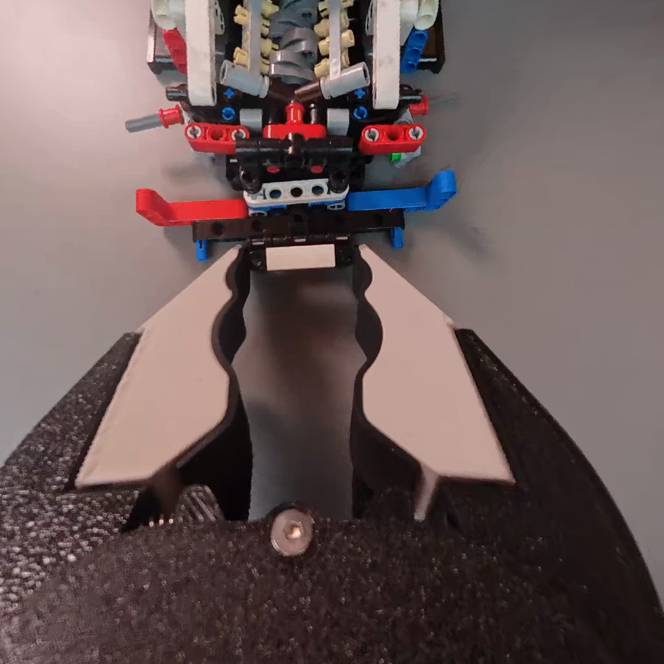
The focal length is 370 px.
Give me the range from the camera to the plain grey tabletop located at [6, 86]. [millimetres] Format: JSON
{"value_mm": 144}

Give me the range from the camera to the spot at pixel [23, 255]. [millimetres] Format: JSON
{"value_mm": 145}

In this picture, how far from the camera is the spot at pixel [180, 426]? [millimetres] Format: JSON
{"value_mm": 71}

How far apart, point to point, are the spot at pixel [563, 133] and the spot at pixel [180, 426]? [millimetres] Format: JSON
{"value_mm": 194}

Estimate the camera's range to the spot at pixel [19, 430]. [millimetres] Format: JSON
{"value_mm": 145}

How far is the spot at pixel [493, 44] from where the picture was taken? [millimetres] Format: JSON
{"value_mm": 163}

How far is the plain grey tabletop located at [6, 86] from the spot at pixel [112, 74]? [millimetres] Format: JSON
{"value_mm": 47}

